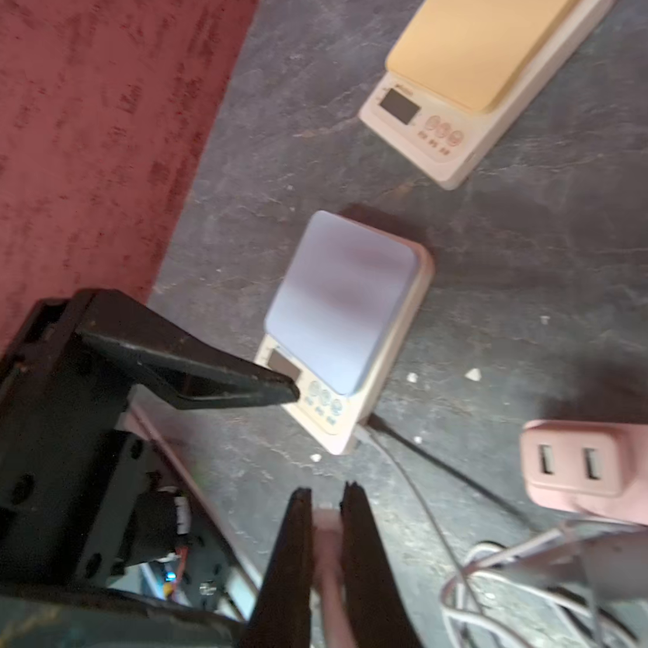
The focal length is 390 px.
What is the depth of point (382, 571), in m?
0.071
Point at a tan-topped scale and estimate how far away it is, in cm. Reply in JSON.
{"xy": [490, 32], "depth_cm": 30.4}
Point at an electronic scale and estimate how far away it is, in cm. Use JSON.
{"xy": [344, 317], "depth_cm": 32.8}
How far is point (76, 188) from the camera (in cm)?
56.5
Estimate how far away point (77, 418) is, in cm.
14.3
